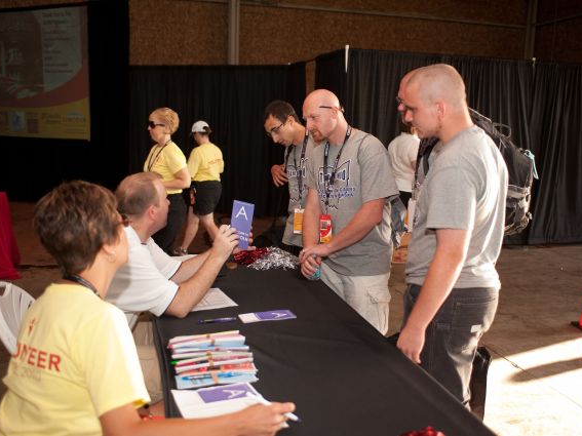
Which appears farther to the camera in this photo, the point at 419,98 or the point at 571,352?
the point at 571,352

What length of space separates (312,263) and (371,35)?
891 cm

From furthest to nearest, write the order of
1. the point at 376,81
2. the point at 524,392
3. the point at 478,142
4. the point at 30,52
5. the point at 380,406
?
the point at 30,52, the point at 376,81, the point at 524,392, the point at 478,142, the point at 380,406

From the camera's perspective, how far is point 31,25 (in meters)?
9.12

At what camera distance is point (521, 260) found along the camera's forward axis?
6.66 metres

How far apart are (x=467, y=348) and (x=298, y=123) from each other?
213 cm

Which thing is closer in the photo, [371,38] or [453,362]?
[453,362]

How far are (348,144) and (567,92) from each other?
581cm

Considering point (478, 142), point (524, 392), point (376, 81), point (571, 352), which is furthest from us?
point (376, 81)

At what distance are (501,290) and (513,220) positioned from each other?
333 cm

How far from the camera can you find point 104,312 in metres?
1.23

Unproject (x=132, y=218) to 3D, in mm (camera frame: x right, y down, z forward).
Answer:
(-604, 0, 2258)

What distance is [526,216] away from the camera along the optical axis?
237cm

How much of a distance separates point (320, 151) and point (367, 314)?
82 cm

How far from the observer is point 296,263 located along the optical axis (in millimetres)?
2984

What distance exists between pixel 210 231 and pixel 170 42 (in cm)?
526

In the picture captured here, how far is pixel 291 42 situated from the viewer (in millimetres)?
10360

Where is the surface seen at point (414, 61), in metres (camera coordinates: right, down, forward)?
(1.40, -1.78, 6.66)

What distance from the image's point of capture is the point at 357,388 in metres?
1.57

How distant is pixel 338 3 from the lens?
1046 centimetres

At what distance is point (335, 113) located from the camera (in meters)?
2.72

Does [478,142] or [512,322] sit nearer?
[478,142]

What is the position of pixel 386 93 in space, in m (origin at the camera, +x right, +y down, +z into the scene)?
(1.07, -1.40, 6.62)
